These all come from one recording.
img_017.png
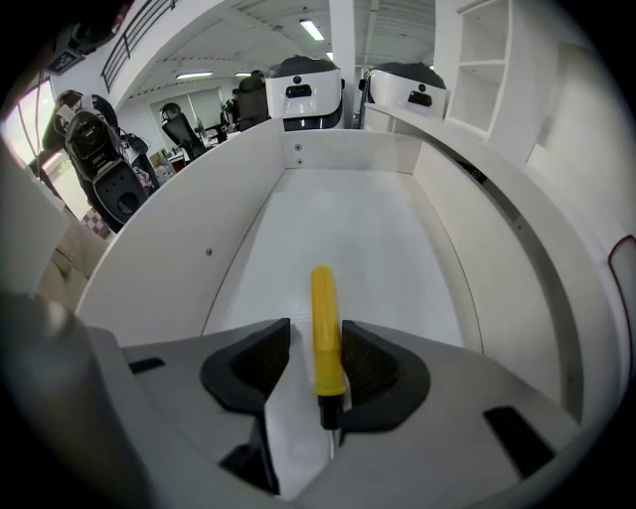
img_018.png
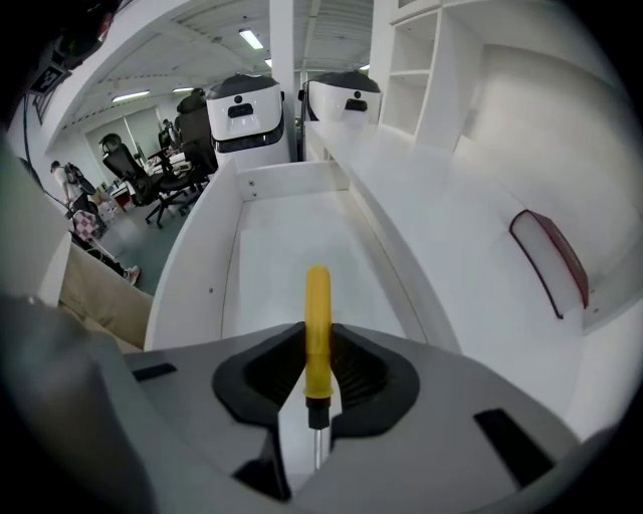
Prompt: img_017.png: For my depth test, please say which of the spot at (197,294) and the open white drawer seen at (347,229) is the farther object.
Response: The open white drawer seen at (347,229)

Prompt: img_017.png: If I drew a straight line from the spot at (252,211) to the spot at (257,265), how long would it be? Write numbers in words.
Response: Ten centimetres

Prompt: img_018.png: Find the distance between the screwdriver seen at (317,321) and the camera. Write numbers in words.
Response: Ten centimetres

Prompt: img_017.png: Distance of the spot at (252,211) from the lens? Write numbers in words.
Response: Twenty-one centimetres

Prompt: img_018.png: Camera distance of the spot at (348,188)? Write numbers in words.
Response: Thirty-eight centimetres

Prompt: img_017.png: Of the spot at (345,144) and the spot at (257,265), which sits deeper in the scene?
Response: The spot at (345,144)

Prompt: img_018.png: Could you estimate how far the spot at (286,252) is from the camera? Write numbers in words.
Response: Twenty-five centimetres

